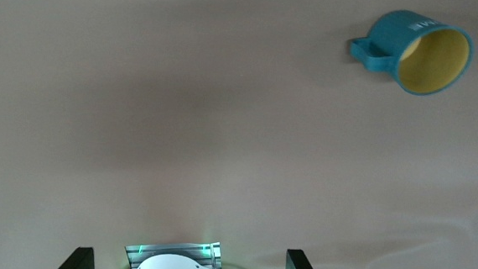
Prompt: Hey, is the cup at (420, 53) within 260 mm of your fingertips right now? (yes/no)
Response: No

